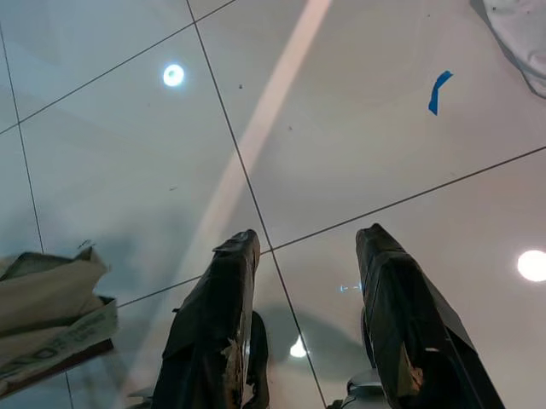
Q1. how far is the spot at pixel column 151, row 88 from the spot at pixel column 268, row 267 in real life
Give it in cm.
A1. 51.0 cm.

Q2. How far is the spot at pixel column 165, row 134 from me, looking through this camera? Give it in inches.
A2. 31.8 in.

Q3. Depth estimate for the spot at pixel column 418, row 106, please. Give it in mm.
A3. 661 mm.

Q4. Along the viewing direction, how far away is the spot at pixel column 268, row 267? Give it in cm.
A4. 70.3 cm.

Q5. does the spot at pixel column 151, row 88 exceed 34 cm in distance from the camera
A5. Yes.

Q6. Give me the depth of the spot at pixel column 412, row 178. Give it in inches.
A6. 25.5 in.

